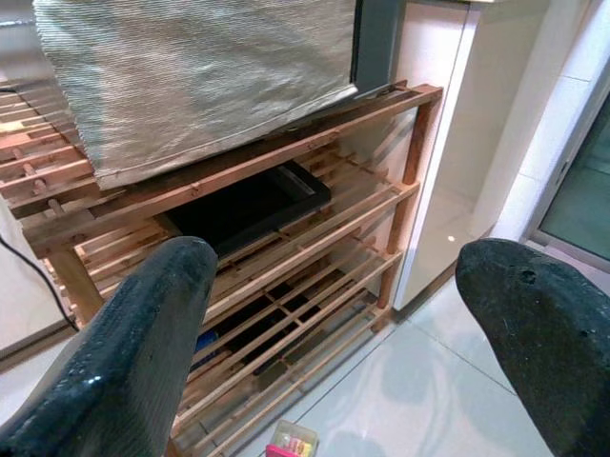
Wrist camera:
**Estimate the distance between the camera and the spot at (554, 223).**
122.4 cm.

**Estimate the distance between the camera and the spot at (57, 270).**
33.1 cm.

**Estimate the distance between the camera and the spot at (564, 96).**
94.6 cm.

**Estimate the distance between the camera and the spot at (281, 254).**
58.4 cm.

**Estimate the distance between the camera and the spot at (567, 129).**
96.7 cm.

